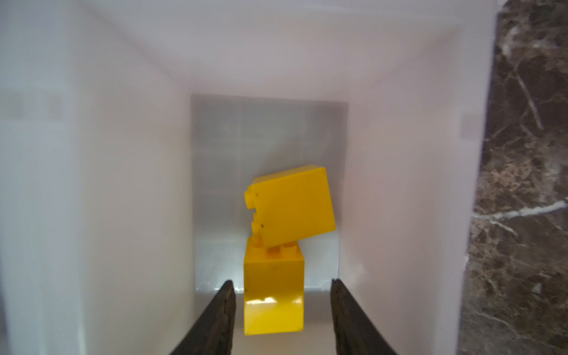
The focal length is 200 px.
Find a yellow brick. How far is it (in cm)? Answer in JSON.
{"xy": [288, 196], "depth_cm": 10.0}
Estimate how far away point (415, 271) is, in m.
0.071
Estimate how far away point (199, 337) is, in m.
0.063
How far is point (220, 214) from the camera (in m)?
0.130
